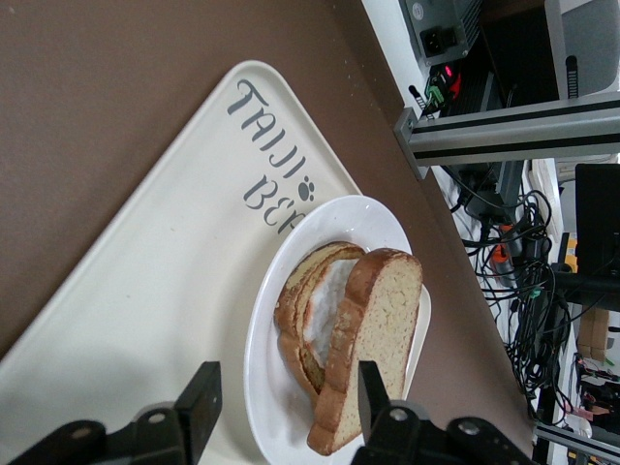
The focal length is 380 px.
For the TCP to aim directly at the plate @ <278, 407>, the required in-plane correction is 1.6 cm to the left and 7.9 cm down.
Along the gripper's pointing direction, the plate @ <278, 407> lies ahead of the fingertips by 11.5 cm.
